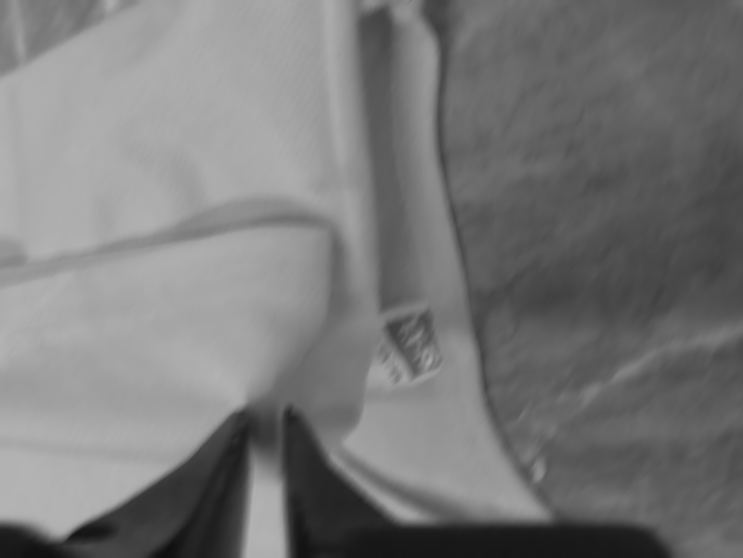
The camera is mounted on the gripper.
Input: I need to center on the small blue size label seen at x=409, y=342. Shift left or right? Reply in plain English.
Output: From the hand's current position, the small blue size label seen at x=409, y=342 is to the right.
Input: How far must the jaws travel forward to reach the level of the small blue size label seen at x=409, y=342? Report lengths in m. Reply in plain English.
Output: The approach depth from the fingertips to the small blue size label seen at x=409, y=342 is about 0.034 m.
